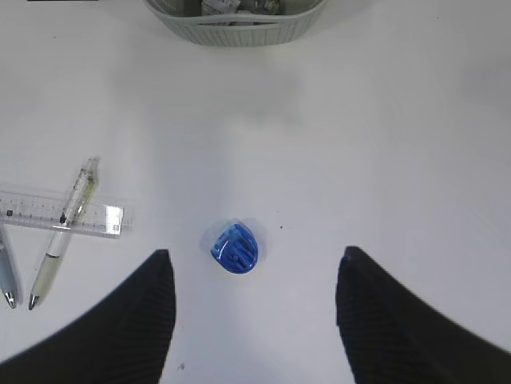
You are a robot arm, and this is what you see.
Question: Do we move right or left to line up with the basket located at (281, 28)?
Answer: right

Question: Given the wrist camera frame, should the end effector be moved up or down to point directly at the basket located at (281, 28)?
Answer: up

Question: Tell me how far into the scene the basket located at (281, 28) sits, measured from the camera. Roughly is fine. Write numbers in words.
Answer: thirty centimetres

